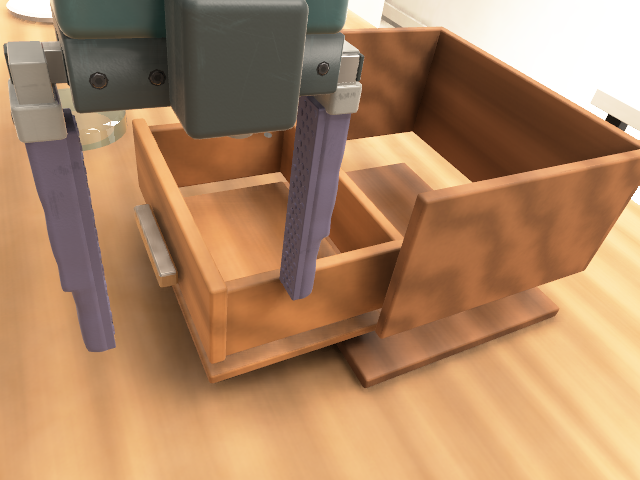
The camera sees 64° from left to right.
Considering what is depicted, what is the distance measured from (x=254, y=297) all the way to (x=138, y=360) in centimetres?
11.3

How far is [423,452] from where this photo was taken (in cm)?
30.1

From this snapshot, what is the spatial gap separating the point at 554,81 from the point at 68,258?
2.775 metres

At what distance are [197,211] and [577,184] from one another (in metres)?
0.264

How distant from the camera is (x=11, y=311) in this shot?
33.7 cm

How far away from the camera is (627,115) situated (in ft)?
3.359

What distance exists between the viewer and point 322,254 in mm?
378

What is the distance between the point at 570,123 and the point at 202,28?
308 mm

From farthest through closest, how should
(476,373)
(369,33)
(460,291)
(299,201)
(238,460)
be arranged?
(369,33) → (476,373) → (460,291) → (238,460) → (299,201)

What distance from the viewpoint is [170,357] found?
327 mm

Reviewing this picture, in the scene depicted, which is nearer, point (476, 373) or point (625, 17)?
point (476, 373)

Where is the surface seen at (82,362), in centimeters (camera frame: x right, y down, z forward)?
(-14.7, 7.6, 31.5)

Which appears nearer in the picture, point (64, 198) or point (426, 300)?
point (64, 198)

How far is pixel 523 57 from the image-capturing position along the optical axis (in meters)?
2.656

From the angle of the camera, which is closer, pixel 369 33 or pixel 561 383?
pixel 561 383

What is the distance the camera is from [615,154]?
298mm

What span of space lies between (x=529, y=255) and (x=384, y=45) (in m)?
0.218

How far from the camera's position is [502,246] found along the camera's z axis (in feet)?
0.957

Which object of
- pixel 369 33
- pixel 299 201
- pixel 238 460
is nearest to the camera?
pixel 299 201

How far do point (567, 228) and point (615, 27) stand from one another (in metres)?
2.388

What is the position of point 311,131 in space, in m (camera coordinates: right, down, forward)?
(-0.003, -0.041, 0.193)

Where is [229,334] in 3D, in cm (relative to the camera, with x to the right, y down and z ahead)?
(-4.8, 5.0, 26.9)

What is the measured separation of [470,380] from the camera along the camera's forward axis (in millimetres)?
345
